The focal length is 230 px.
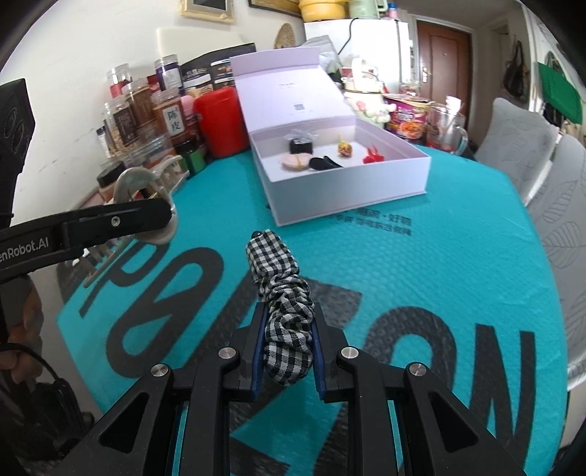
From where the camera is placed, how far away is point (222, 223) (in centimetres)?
28.1

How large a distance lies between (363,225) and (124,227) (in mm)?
227

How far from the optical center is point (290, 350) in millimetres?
90

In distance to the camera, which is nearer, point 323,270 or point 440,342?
point 440,342

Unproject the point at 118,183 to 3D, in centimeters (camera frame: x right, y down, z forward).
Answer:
(-9.3, -3.6, 9.5)

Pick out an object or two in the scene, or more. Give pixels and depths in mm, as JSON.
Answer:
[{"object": "checked scrunchie", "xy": [284, 304], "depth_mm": 102}, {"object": "teal desk", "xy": [458, 278], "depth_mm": 175}]

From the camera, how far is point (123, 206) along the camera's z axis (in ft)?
0.32

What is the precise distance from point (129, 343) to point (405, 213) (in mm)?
341

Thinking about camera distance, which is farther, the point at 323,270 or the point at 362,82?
the point at 362,82

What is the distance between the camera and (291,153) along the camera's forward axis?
0.39m

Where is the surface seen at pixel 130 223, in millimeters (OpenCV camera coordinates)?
(-83, -14, 97)

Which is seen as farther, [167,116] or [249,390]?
[167,116]

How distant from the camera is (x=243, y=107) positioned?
388mm

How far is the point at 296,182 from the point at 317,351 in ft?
0.60

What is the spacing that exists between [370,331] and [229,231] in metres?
0.19

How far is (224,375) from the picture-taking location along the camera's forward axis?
0.228 ft

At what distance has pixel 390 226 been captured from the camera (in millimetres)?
238

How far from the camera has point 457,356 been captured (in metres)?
0.13
